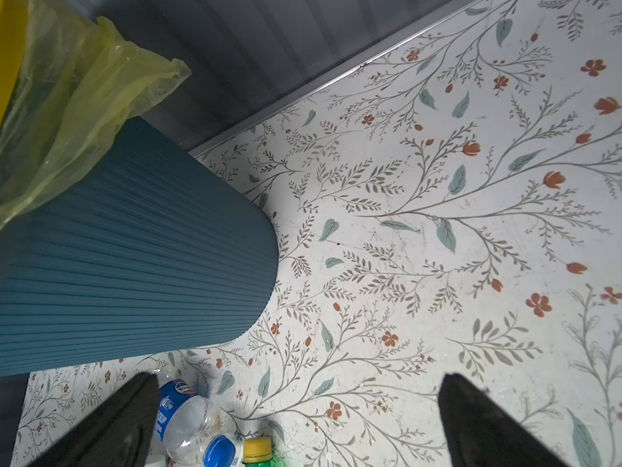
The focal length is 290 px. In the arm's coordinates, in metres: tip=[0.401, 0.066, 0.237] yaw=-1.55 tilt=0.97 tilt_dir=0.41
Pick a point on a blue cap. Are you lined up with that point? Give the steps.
Blue cap: at (220, 453)
Where the gripper would land, going straight down: (413, 366)
Gap right in the picture ≈ -0.198 m
Gap up in the picture ≈ -0.078 m
Picture right, in the arm's axes = (cos(yaw), sin(yaw)) = (cos(-1.55), sin(-1.55)) = (0.021, -1.000)
Picture up, in the arm's axes = (-sin(yaw), cos(yaw)) = (1.000, 0.021)
Move = gap right × picture right + gap up × picture up = -0.198 × (0.021, -1.000) + (-0.078) × (1.000, 0.021) = (-0.082, 0.196) m
Target = tip + move = (0.401, 0.066) + (-0.082, 0.196) = (0.319, 0.262) m
Distance to move = √((-0.082)² + 0.196²) = 0.212 m
Lined up (within 0.02 m)? 0.212 ≥ 0.02, so no
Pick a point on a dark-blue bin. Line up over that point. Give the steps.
Dark-blue bin: at (137, 267)
Where the gripper would land, going straight down: (413, 366)
Gap right in the picture ≈ -0.150 m
Gap up in the picture ≈ 0.065 m
Picture right, in the arm's axes = (cos(yaw), sin(yaw)) = (cos(-1.55), sin(-1.55)) = (0.021, -1.000)
Picture up, in the arm's axes = (-sin(yaw), cos(yaw)) = (1.000, 0.021)
Move = gap right × picture right + gap up × picture up = -0.150 × (0.021, -1.000) + 0.065 × (1.000, 0.021) = (0.062, 0.151) m
Target = tip + move = (0.401, 0.066) + (0.062, 0.151) = (0.463, 0.217) m
Distance to move = √(0.062² + 0.151²) = 0.163 m
Lined up to begin with (within 0.02 m)? 0.163 ≥ 0.02, so no
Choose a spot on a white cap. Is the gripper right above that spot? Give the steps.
White cap: at (157, 462)
Where the gripper would land, going straight down: (413, 366)
Gap right in the picture ≈ -0.343 m
Gap up in the picture ≈ -0.112 m
Picture right, in the arm's axes = (cos(yaw), sin(yaw)) = (cos(-1.55), sin(-1.55)) = (0.021, -1.000)
Picture up, in the arm's axes = (-sin(yaw), cos(yaw)) = (1.000, 0.021)
Move = gap right × picture right + gap up × picture up = -0.343 × (0.021, -1.000) + (-0.112) × (1.000, 0.021) = (-0.119, 0.341) m
Target = tip + move = (0.401, 0.066) + (-0.119, 0.341) = (0.282, 0.407) m
Distance to move = √((-0.119)² + 0.341²) = 0.361 m
Lined up (within 0.02 m)? 0.361 ≥ 0.02, so no
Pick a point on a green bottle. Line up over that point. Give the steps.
Green bottle: at (252, 457)
Where the gripper would land, going straight down: (413, 366)
Gap right in the picture ≈ -0.165 m
Gap up in the picture ≈ -0.080 m
Picture right, in the arm's axes = (cos(yaw), sin(yaw)) = (cos(-1.55), sin(-1.55)) = (0.021, -1.000)
Picture up, in the arm's axes = (-sin(yaw), cos(yaw)) = (1.000, 0.021)
Move = gap right × picture right + gap up × picture up = -0.165 × (0.021, -1.000) + (-0.080) × (1.000, 0.021) = (-0.083, 0.163) m
Target = tip + move = (0.401, 0.066) + (-0.083, 0.163) = (0.318, 0.229) m
Distance to move = √((-0.083)² + 0.163²) = 0.183 m
Lined up to begin with (within 0.02 m)? 0.183 ≥ 0.02, so no
